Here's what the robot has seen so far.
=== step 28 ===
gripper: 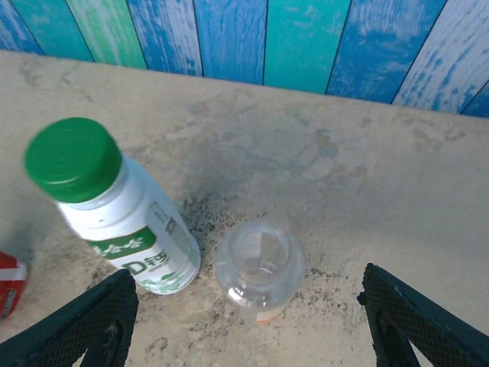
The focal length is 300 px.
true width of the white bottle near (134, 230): 5.2 centimeters
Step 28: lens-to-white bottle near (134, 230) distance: 17.1 centimeters
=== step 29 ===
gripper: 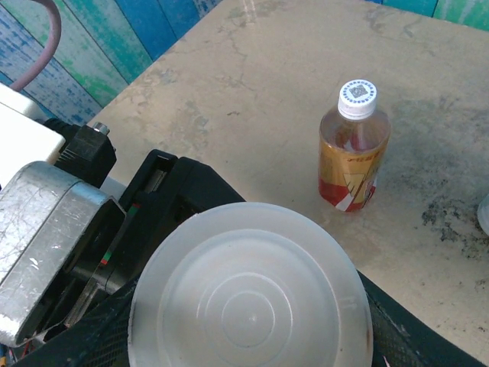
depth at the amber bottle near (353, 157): 27.6 centimeters
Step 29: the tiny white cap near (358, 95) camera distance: 24.3 centimeters
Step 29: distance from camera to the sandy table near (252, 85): 53.5 centimeters
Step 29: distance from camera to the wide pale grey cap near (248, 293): 7.8 centimeters
